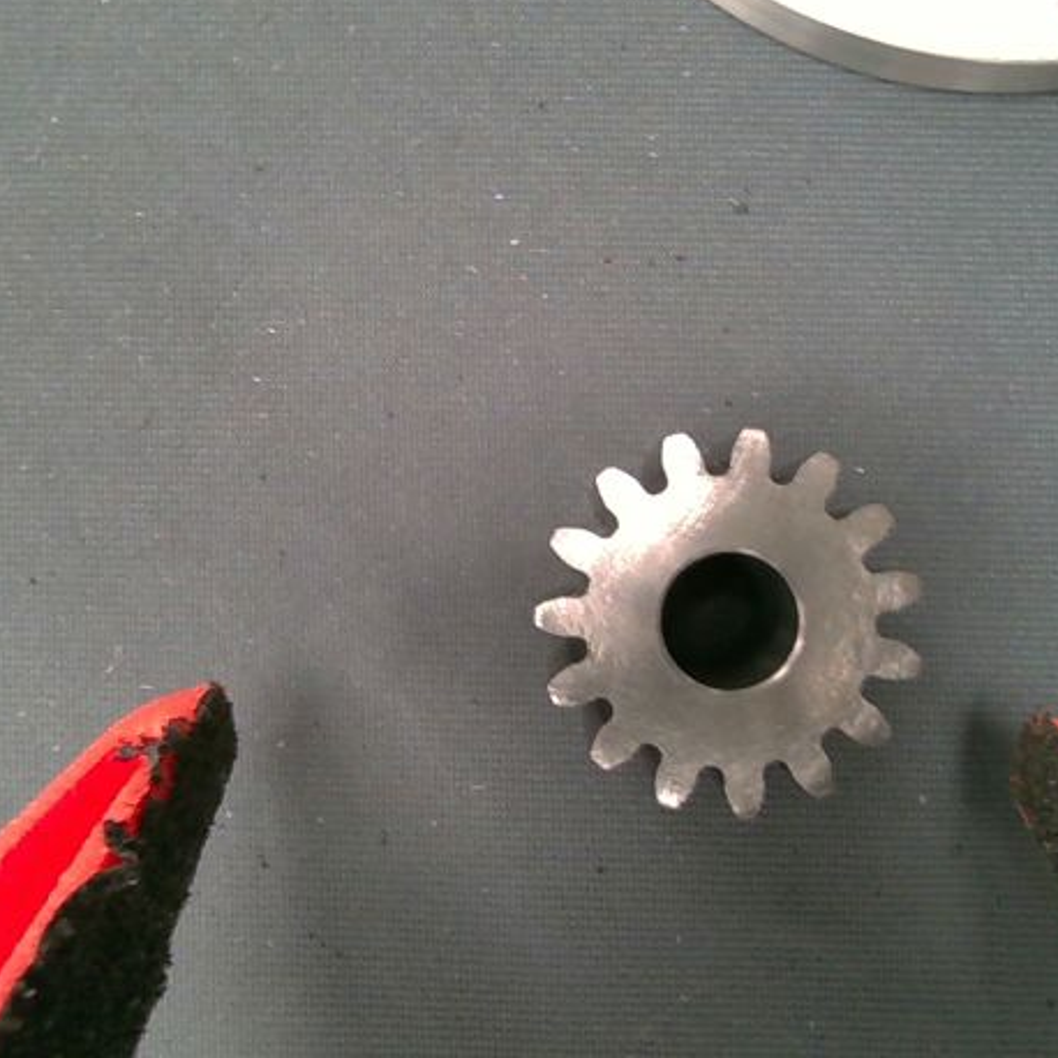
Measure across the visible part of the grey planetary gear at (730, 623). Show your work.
Physical span ~ 3.6 cm
Endpoints: (537, 623), (876, 623)
Span in pixels = 876 - 537 = 339 px
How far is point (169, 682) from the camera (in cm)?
12.0
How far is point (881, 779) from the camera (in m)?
0.12
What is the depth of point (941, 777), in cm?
11.8
